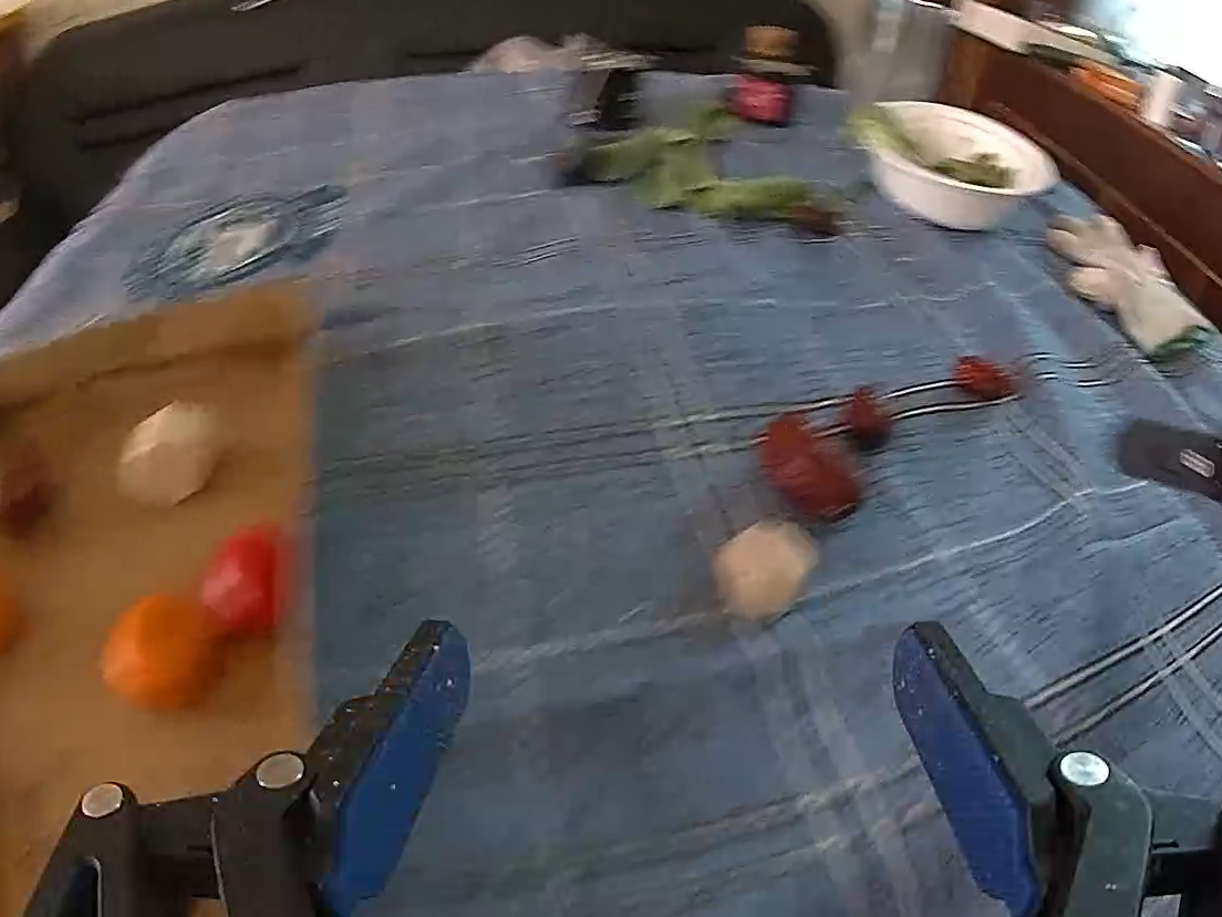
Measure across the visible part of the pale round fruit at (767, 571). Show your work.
True size ≈ 2.8 cm
Endpoints: (738, 533), (793, 605)
Size in the image = sqrt((793 - 738)^2 + (605 - 533)^2) = 91 px
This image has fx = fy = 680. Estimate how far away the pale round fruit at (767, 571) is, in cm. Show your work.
Depth = focal length * true size / size in the image = 680 * 2.8 / 91 = 20.9 cm
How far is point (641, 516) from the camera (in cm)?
23.4
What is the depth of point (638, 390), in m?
0.280
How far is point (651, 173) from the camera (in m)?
0.428
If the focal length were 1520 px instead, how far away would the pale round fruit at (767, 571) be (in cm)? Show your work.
Depth = focal length * true size / size in the image = 1520 * 2.8 / 91 = 46.8 cm
